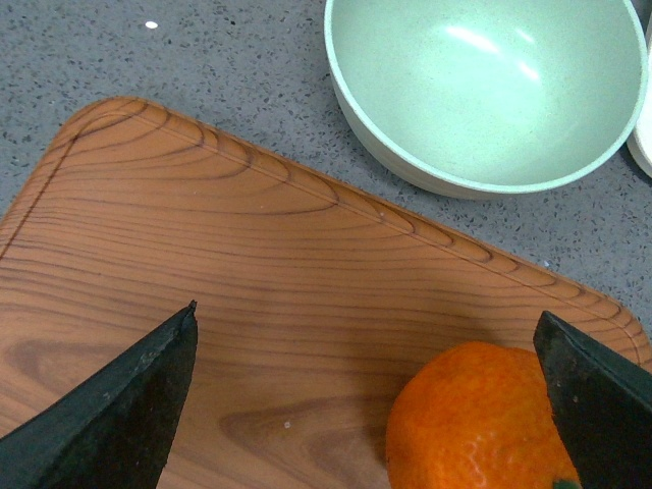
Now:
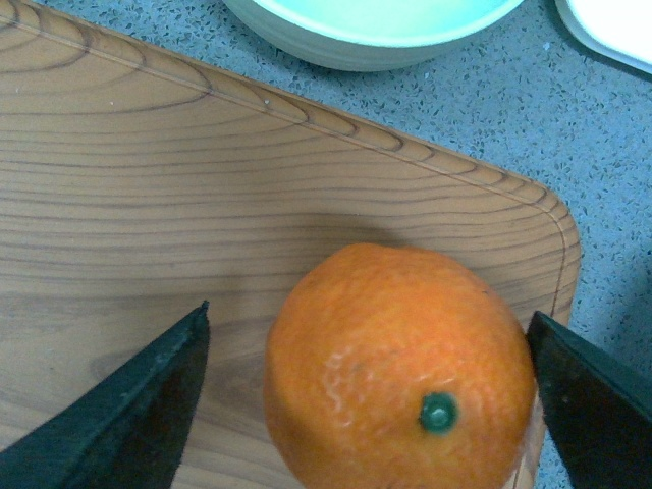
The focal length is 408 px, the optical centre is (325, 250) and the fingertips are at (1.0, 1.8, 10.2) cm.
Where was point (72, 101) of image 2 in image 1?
[233, 203]
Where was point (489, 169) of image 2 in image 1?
[568, 284]
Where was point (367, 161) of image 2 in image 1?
[461, 269]
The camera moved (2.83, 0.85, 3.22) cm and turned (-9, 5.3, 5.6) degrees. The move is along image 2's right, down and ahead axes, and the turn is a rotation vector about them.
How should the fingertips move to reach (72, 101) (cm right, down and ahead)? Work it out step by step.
Match in image 1: (233, 203)
Lens distortion: small
With the camera's turn undone = (233, 203) rotated by (9, -5.3, -5.6) degrees = (181, 146)
Disparity in x = 181 - 72 = 109 px
Pixels from centre = 181 - 325 = -144 px
Depth = (focal length * move right - pixels from centre * move ahead) / disparity = (408 * 2.83 - (-144) * 3.22) / 109 = (1154.64 - (-463.68)) / 109 = 1618.32 / 109 = 14.8 cm
Right of the camera ≈ -9.3 cm
Down from the camera ≈ -5.5 cm
Offset = (right, down, depth) - fingertips = (-9.3, -5.5, 14.8) - (1.0, 1.8, 10.2) = (-10.3, -7.3, 4.6) cm
Between the fingers? no
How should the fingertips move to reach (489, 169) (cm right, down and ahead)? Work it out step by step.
Match in image 1: (568, 284)
Lens distortion: small
With the camera's turn undone = (568, 284) rotated by (9, -5.3, -5.6) degrees = (519, 199)
Disparity in x = 519 - 489 = 30 px
Pixels from centre = 519 - 325 = 194 px
Depth = (focal length * move right - pixels from centre * move ahead) / disparity = (408 * 2.83 - 194 * 3.22) / 30 = (1154.64 - 624.68) / 30 = 529.96 / 30 = 17.7 cm
Right of the camera = (x - centre x) * depth / focal length = (489 - 325) * 17.7 / 408 = 7.1 cm
Down from the camera = (y - centre y) * depth / focal length = (169 - 250) * 17.7 / 408 = -3.5 cm
Offset = (right, down, depth) - fingertips = (7.1, -3.5, 17.7) - (1.0, 1.8, 10.2) = (6.1, -5.3, 7.5) cm
Between the fingers? no
